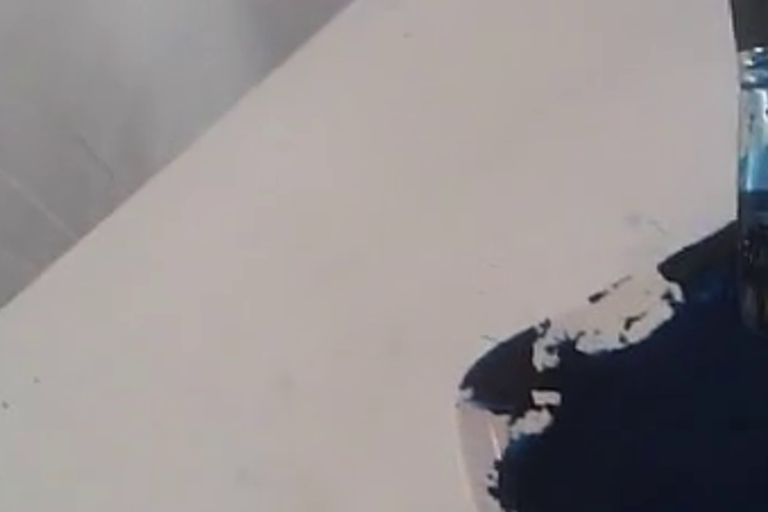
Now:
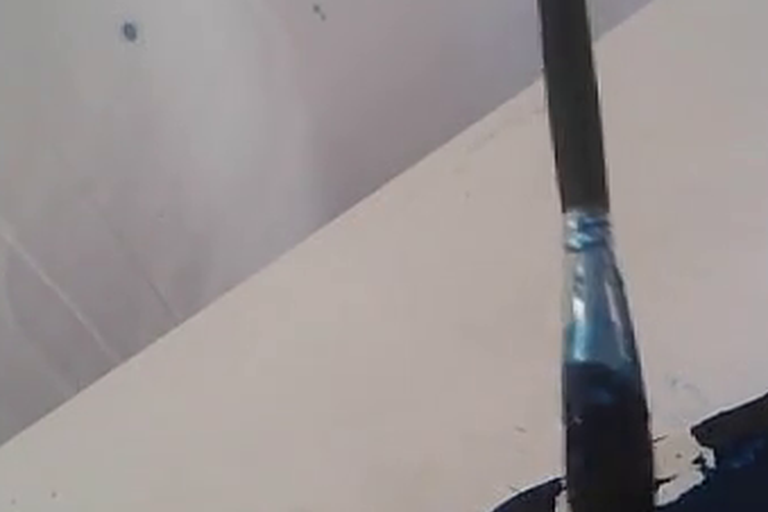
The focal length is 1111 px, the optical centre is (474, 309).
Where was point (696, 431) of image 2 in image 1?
[663, 268]
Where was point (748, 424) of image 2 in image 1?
[712, 256]
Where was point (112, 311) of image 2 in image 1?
[57, 187]
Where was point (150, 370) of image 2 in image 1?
[109, 246]
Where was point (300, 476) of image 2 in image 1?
[278, 342]
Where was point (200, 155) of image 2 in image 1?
[124, 15]
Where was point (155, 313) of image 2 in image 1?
[102, 184]
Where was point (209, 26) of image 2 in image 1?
out of view
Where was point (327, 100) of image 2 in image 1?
out of view
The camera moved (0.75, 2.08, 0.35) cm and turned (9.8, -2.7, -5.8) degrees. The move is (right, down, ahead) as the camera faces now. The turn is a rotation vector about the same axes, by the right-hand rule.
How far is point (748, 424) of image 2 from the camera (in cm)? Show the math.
In image 1: (712, 256)
Lens distortion: small
With the camera's turn undone = (712, 256) rotated by (-9.8, 2.7, 5.8) degrees = (764, 475)
Shift in y = 475 - 424 = 51 px
Pixels from centre = 475 - 309 = 166 px
Depth = (focal length * move down - pixels from centre * move ahead) / shift = (1111 * 2.08 - 166 * 0.35) / 51 = (2310.88 - 58.1) / 51 = 2252.78 / 51 = 44.2 cm
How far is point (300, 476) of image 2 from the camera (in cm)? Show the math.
In image 1: (278, 342)
Lens distortion: small
With the camera's turn undone = (278, 342) rotated by (-9.8, 2.7, 5.8) degrees = (316, 516)
Shift in y = 516 - 476 = 40 px
Pixels from centre = 516 - 309 = 207 px
Depth = (focal length * move down - pixels from centre * move ahead) / shift = (1111 * 2.08 - 207 * 0.35) / 40 = (2310.88 - 72.45) / 40 = 2238.43 / 40 = 56.0 cm
